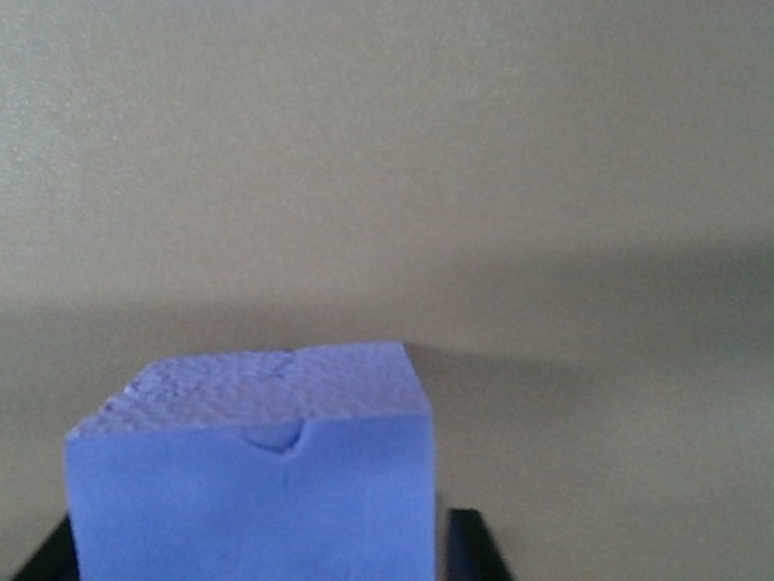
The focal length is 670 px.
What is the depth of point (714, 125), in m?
0.148
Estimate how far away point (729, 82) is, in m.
0.146
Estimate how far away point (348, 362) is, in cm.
14.2
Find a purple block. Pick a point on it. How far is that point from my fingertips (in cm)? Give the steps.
Where the fingertips would meet: pixel (277, 549), depth: about 16.4 cm
Purple block: pixel (251, 488), depth: about 10.5 cm
Ahead = object depth - fingertip depth = 10.5 - 16.4 = -5.9 cm
Right of the fingertips: about 0.0 cm
Down from the fingertips: about -3.2 cm
Distance = sqrt(ahead^2 + right^2 + down^2) = sqrt((-5.9)^2 + 0.0^2 + (-3.2)^2) = 6.7 cm
